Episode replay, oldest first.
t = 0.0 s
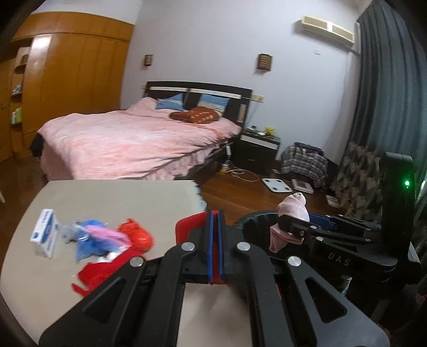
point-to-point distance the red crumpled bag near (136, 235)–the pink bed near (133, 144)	0.64 m.
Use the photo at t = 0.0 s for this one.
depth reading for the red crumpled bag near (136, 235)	0.28 m.
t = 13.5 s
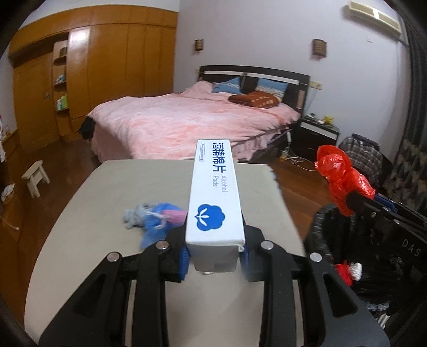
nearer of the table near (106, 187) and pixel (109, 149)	The table near (106, 187).
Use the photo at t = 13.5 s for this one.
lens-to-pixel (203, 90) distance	2.26 m.
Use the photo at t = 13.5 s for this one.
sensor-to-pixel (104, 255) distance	0.22 m.
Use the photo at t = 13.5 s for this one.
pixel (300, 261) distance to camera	0.07 m.
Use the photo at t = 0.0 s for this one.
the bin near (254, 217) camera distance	0.42 m.
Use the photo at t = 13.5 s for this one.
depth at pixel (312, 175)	1.48 m.
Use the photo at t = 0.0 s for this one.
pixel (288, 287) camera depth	0.06 m.
